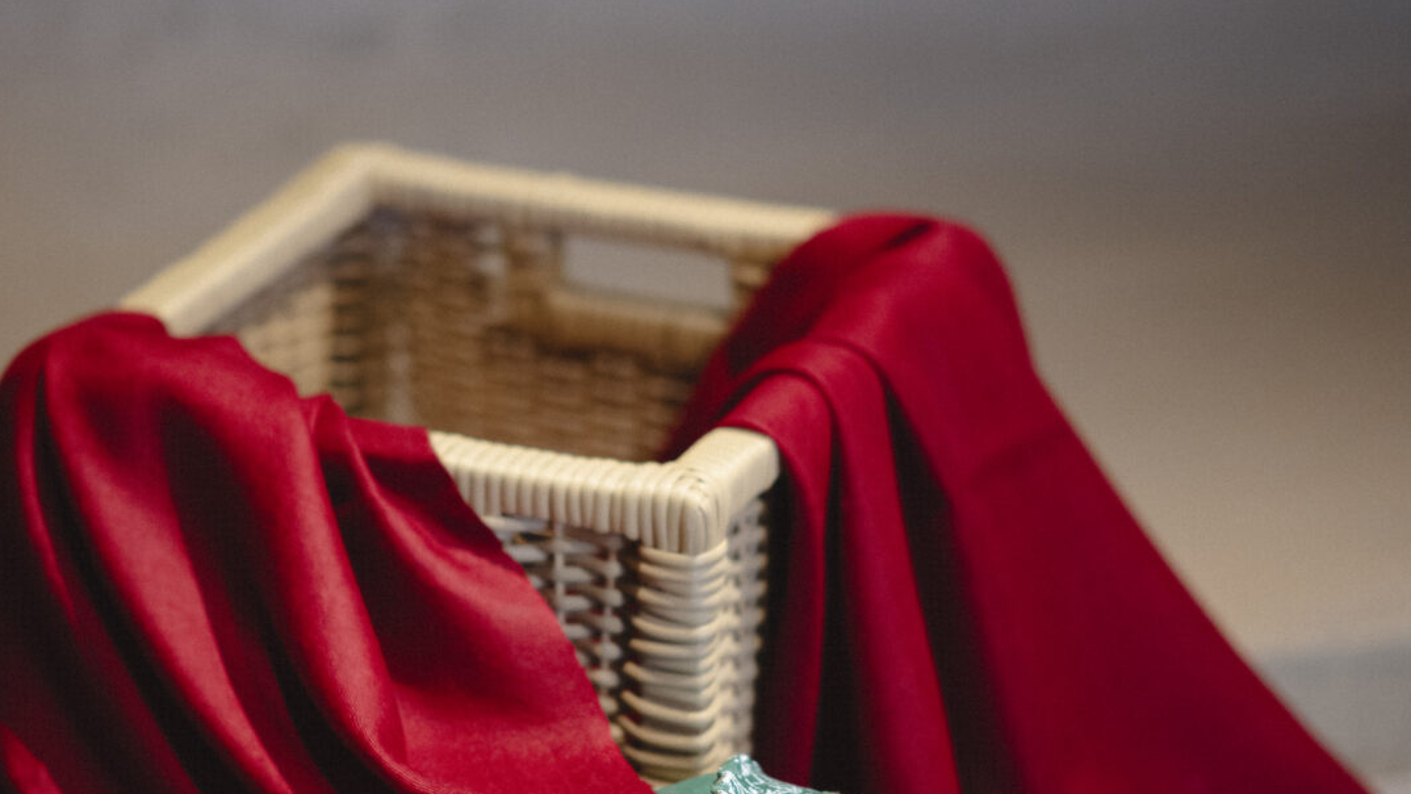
please estimate depth for the woven wicker basket at (537, 396)
[metres] Answer: Roughly 1.53 metres
